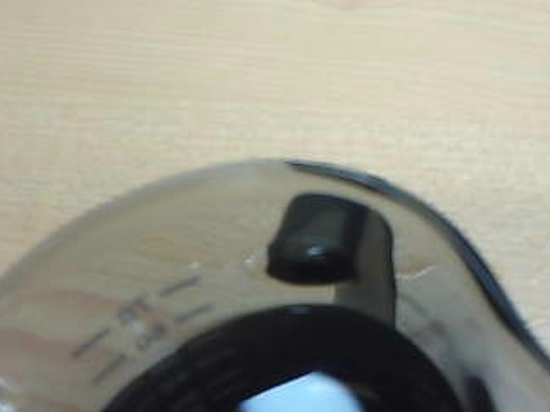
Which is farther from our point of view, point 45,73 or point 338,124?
point 45,73

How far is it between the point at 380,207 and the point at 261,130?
0.043 meters

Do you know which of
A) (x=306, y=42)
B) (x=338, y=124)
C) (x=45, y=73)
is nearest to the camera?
(x=338, y=124)

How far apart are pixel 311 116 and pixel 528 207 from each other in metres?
0.062

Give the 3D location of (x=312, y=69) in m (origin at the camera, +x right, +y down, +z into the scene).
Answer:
(0.010, -0.036, 0.208)

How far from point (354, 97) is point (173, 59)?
6.1 centimetres

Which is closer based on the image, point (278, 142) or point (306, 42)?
point (278, 142)

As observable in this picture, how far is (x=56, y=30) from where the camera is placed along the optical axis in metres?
0.257

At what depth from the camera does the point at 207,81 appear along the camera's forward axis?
216 millimetres

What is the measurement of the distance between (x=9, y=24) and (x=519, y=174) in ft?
0.598

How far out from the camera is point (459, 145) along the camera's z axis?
0.174 m

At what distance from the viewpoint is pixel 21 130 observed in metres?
0.221

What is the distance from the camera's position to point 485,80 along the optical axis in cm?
18.8

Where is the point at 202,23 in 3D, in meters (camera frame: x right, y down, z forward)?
(-0.022, -0.056, 0.239)

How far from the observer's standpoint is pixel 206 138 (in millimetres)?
199

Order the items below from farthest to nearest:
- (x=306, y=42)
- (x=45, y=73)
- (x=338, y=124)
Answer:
(x=45, y=73) > (x=306, y=42) > (x=338, y=124)

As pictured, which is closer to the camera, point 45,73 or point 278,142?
point 278,142

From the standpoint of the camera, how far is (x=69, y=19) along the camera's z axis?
26.0 cm

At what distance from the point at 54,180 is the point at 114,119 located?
0.92 inches

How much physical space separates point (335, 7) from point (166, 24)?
5.4 cm

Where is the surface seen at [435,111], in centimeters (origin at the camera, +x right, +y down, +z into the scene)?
(3.8, -2.3, 18.5)

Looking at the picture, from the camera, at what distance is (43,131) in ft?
0.715

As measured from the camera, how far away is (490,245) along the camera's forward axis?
15.3 centimetres
